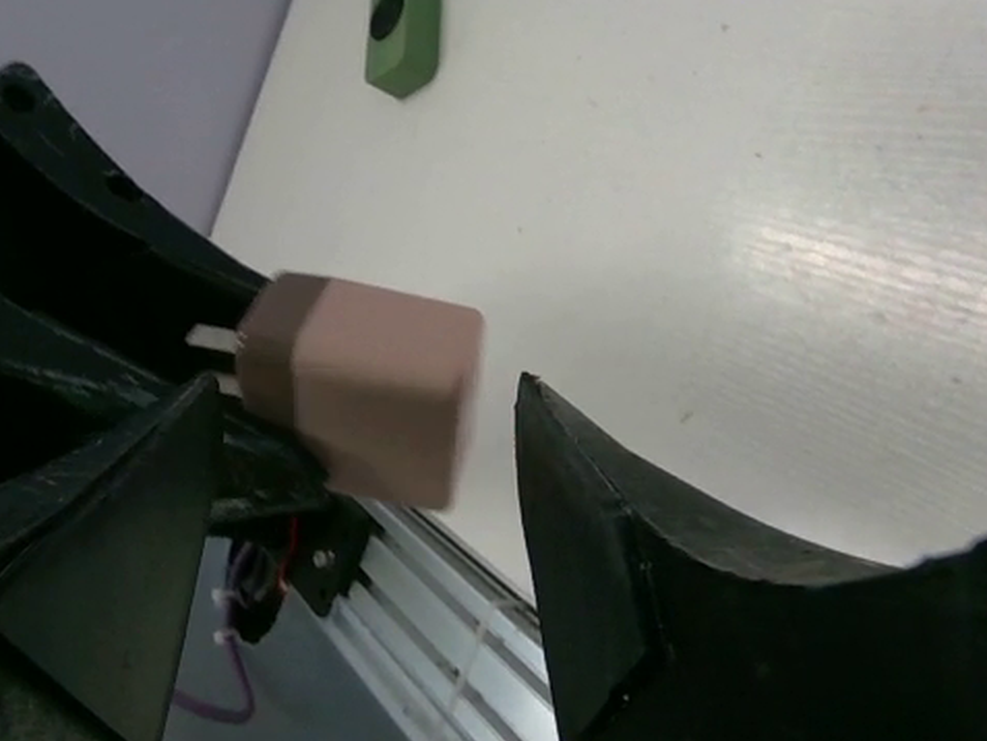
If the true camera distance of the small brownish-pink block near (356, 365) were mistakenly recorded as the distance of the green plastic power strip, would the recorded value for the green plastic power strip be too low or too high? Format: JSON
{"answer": "too low"}
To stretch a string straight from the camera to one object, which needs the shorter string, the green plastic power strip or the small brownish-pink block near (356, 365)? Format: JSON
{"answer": "the small brownish-pink block"}
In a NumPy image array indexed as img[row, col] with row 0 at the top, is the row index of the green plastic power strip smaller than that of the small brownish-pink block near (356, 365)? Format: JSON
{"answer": "yes"}
